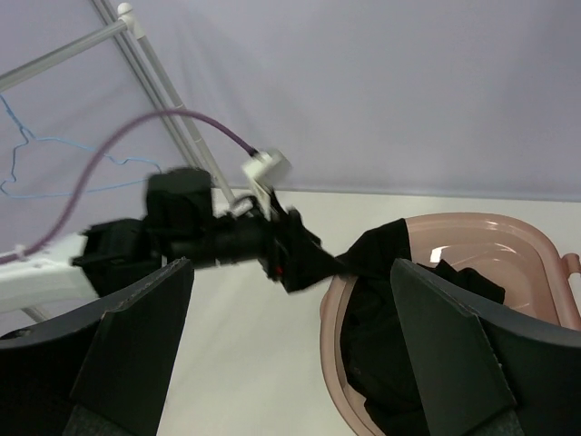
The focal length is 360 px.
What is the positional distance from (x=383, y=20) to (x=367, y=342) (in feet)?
1.84

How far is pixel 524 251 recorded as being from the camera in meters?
0.58

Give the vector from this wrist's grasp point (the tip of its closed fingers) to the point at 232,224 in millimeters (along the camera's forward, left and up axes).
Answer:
(254, 68, 16)

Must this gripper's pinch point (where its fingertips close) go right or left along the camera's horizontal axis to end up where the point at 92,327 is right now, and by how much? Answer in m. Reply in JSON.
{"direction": "left", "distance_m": 0.044}

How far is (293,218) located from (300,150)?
59.7 cm

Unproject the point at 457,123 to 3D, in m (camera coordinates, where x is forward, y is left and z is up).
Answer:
(0.723, -0.333, 0.202)

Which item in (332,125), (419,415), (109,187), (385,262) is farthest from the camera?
(109,187)

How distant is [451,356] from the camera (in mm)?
94

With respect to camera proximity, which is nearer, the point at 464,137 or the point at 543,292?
the point at 543,292

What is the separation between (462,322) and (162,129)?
3.669 feet

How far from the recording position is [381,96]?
2.460ft

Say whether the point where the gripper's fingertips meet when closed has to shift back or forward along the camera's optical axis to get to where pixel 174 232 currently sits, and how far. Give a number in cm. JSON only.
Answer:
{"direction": "forward", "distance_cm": 22.0}

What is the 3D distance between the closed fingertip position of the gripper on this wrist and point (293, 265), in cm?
25.8

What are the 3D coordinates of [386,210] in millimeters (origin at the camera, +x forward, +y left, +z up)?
(863, -223, 28)

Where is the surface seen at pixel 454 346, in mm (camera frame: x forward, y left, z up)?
(92, -42, -33)

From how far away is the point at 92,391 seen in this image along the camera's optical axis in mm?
77

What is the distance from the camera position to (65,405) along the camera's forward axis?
69mm

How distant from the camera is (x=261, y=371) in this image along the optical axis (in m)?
0.65

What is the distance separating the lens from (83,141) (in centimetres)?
87.3

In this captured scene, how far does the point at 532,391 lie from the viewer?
62 millimetres

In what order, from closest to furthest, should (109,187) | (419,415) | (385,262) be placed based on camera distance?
(419,415), (385,262), (109,187)

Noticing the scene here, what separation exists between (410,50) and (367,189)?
37.5cm

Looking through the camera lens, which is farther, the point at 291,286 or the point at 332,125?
the point at 332,125

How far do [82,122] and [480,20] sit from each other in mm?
883

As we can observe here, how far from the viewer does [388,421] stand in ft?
1.50

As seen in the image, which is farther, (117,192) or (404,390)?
(117,192)

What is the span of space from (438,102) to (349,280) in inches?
15.77
